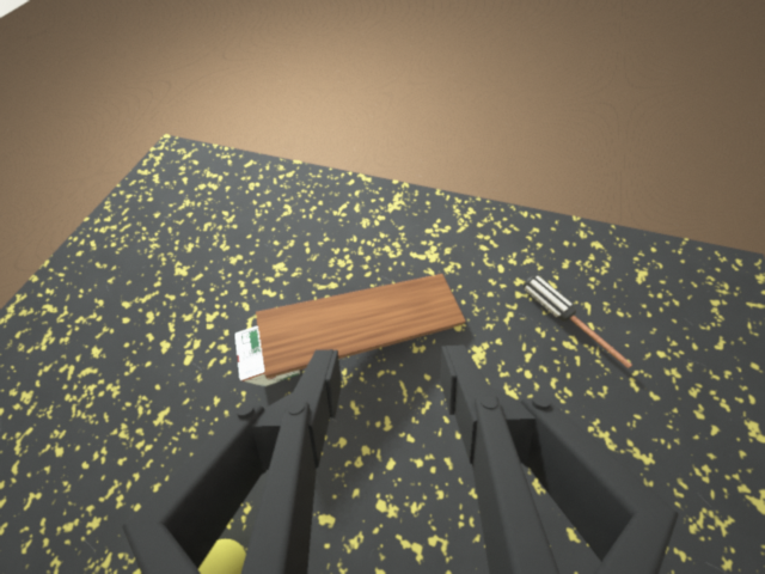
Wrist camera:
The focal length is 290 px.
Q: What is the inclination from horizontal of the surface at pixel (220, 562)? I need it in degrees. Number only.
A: 82
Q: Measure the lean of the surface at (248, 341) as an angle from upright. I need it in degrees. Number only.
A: 90
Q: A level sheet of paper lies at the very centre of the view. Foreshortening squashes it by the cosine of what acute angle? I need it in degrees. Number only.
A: 26
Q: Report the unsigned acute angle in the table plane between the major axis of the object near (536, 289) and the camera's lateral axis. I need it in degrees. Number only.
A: 52
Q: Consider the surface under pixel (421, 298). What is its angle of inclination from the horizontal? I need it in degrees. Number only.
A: 15
